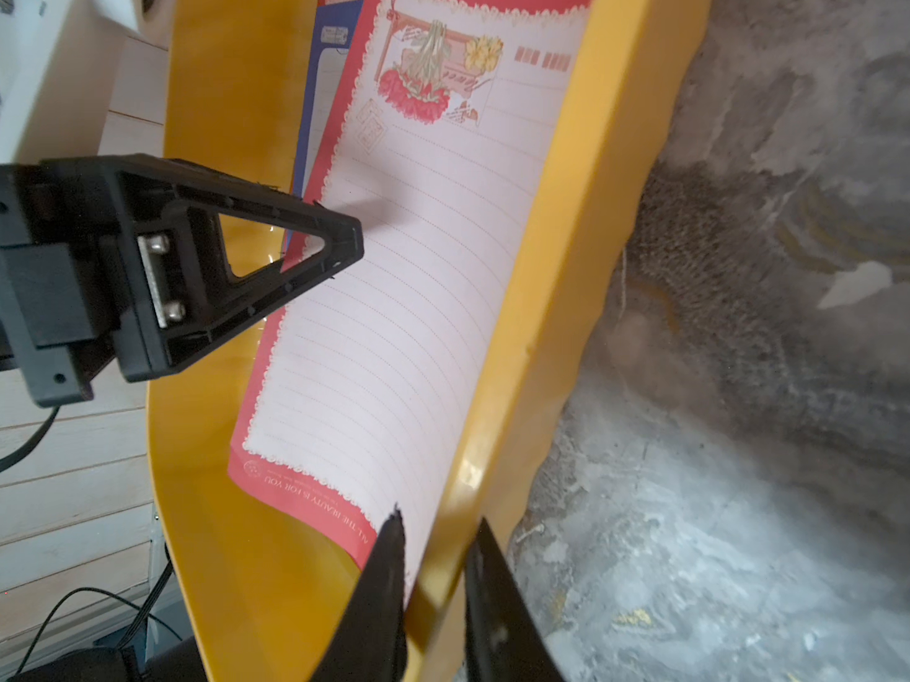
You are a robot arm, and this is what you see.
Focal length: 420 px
Prompt: Estimate the vertical offset, in the end effector's frame, from the end-effector axis to the paper at pixel 459,64.
Response: up 9.4 centimeters

Prompt: left or right to line up w/ the yellow storage box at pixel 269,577?
Response: left

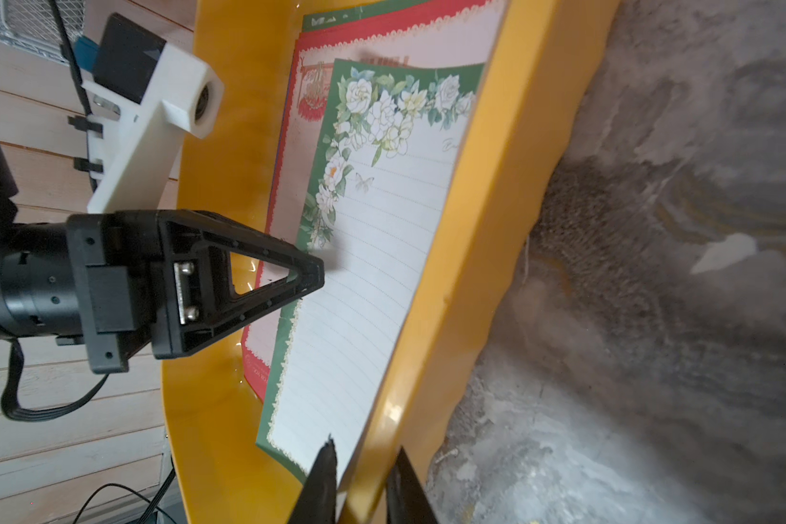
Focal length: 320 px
Prompt: Estimate the vertical offset, in the end effector's frame, from the end-effector axis to the paper at pixel 398,114.
Response: up 8.7 centimeters

Prompt: left or right to line up w/ the paper at pixel 398,114?
Response: right

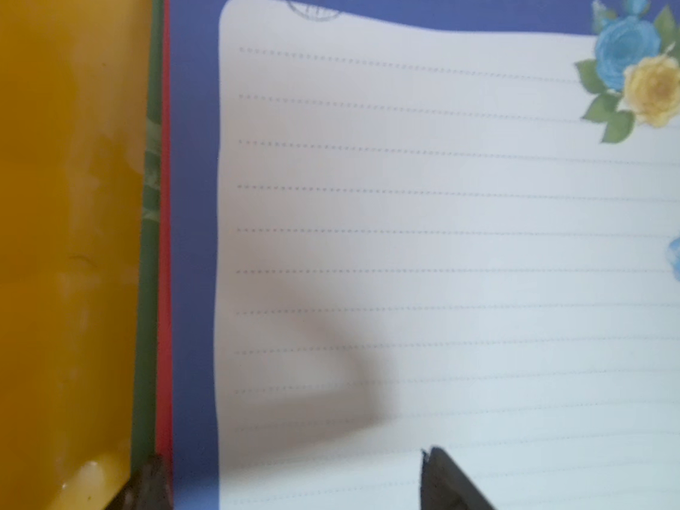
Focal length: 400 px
Prompt: Estimate the vertical offset, in the end effector's frame, from the end-effector axis to the stationery paper at pixel 416,369.
Response: up 1.3 centimeters

Prompt: left or right to line up w/ the stationery paper at pixel 416,369?
Response: right

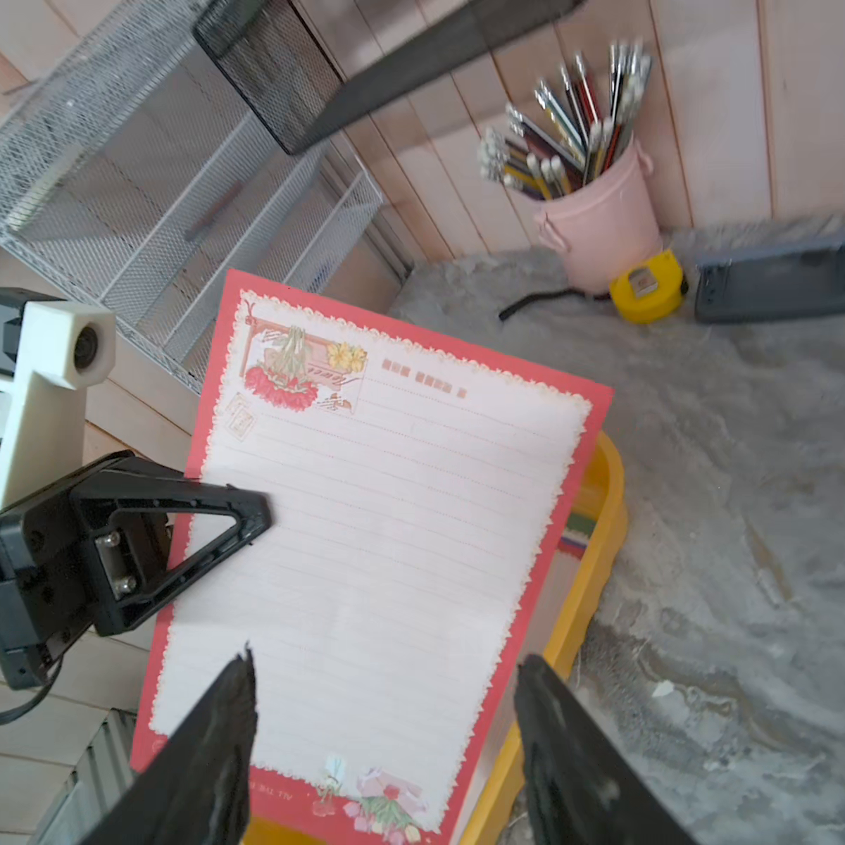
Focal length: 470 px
Prompt: left or right to line up w/ the yellow tape measure?
Response: right

